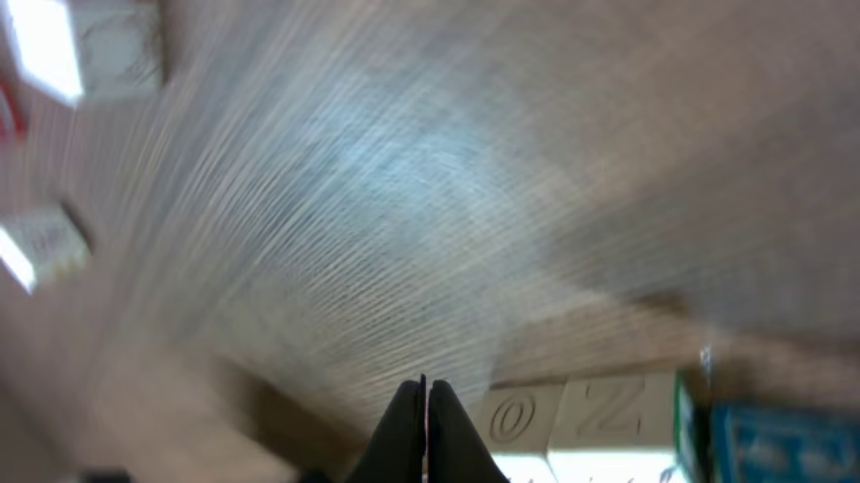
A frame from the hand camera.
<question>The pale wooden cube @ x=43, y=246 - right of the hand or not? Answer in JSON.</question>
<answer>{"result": false}</answer>
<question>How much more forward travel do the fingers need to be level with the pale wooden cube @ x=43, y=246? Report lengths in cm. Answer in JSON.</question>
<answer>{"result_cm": 14}</answer>
